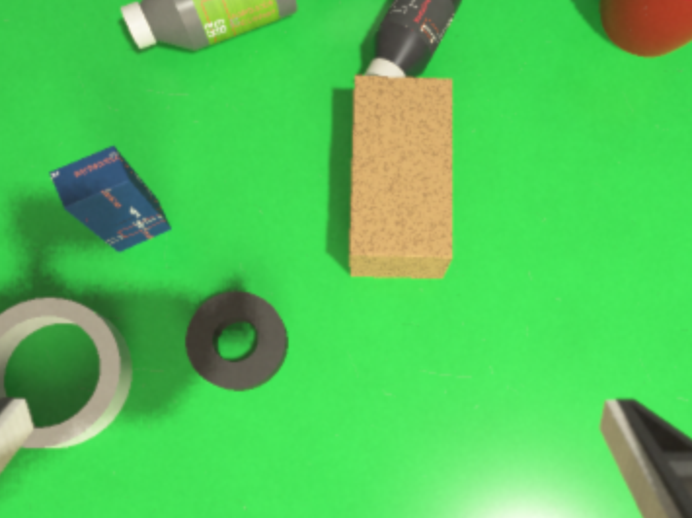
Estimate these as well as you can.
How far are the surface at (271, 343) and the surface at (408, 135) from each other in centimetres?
17
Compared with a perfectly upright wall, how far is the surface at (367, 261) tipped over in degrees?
2
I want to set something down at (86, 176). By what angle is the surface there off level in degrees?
0
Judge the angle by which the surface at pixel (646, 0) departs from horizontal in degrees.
88
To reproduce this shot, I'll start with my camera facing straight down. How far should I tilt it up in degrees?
16
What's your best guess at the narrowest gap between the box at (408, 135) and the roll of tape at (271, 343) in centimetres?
6
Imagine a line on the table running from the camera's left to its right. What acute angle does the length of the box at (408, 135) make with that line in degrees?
88
